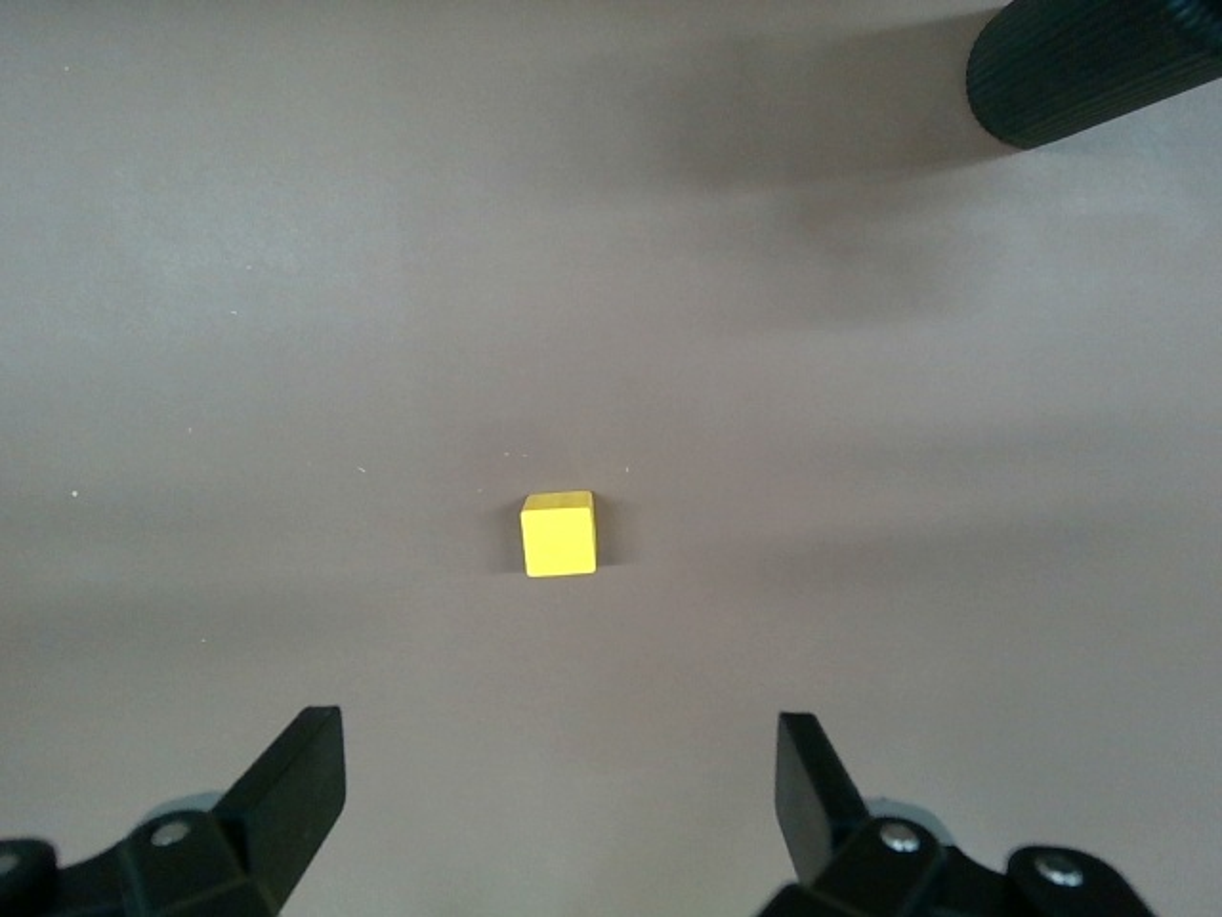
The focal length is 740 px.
Prompt: need width of the yellow block @ x=558, y=520
Report lengths in meters. Round it.
Response: 0.05 m

Prompt: distance from camera to the dark cylinder @ x=1058, y=67? Report lengths in meters. Round it.
Response: 0.40 m

